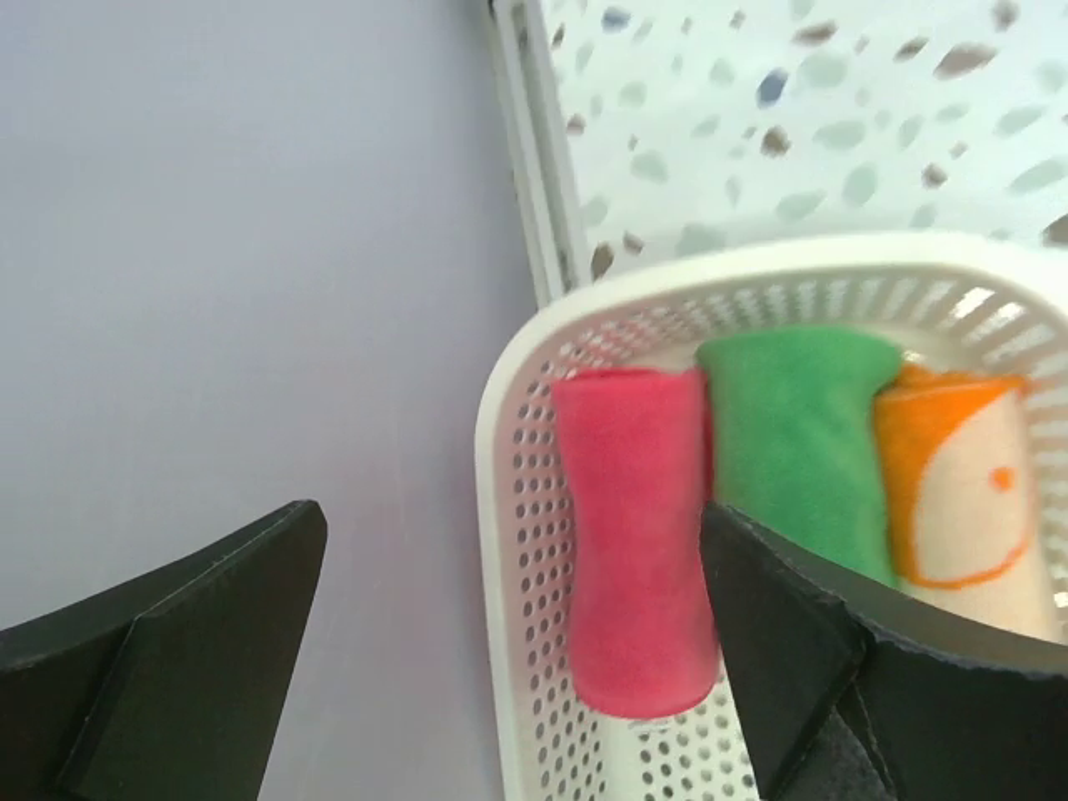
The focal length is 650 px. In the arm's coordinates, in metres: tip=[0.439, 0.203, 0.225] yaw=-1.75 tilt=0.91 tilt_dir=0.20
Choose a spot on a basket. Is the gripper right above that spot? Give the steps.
Basket: at (940, 292)
Spot straight below the gripper: (663, 460)
Error right in the image: about 0.101 m
Error up in the image: about 0.064 m
Image right, in the arm's axes = (cos(yaw), sin(yaw)) = (cos(-1.75), sin(-1.75)) = (-0.178, -0.984)
Image up, in the arm's axes = (-sin(yaw), cos(yaw)) = (0.984, -0.178)
Move = error right * image right + error up * image up = 0.101 * (-0.178, -0.984) + 0.064 * (0.984, -0.178) = (0.045, -0.111) m
Goal = tip + move = (0.439, 0.203) + (0.045, -0.111) = (0.484, 0.092) m
Distance to move = sqrt(0.045^2 + (-0.111)^2) = 0.120 m
Lined up (within 0.02 m)? 0.120 >= 0.02, so no
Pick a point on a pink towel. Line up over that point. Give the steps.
Pink towel: at (631, 426)
Spot straight below the gripper: (663, 460)
Error right in the image: about -0.013 m
Error up in the image: about 0.014 m
Image right, in the arm's axes = (cos(yaw), sin(yaw)) = (cos(-1.75), sin(-1.75)) = (-0.178, -0.984)
Image up, in the arm's axes = (-sin(yaw), cos(yaw)) = (0.984, -0.178)
Move = error right * image right + error up * image up = -0.013 * (-0.178, -0.984) + 0.014 * (0.984, -0.178) = (0.016, 0.010) m
Goal = tip + move = (0.439, 0.203) + (0.016, 0.010) = (0.455, 0.213) m
Distance to move = sqrt(0.016^2 + 0.010^2) = 0.019 m
Lined up before moving (within 0.02 m)? 0.019 < 0.02, so yes
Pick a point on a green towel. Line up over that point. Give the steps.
Green towel: at (791, 391)
Spot straight below the gripper: (663, 460)
Error right in the image: about 0.051 m
Error up in the image: about 0.029 m
Image right, in the arm's axes = (cos(yaw), sin(yaw)) = (cos(-1.75), sin(-1.75)) = (-0.178, -0.984)
Image up, in the arm's axes = (-sin(yaw), cos(yaw)) = (0.984, -0.178)
Move = error right * image right + error up * image up = 0.051 * (-0.178, -0.984) + 0.029 * (0.984, -0.178) = (0.019, -0.055) m
Goal = tip + move = (0.439, 0.203) + (0.019, -0.055) = (0.458, 0.148) m
Distance to move = sqrt(0.019^2 + (-0.055)^2) = 0.058 m
Lined up before moving (within 0.02 m)? 0.058 >= 0.02, so no
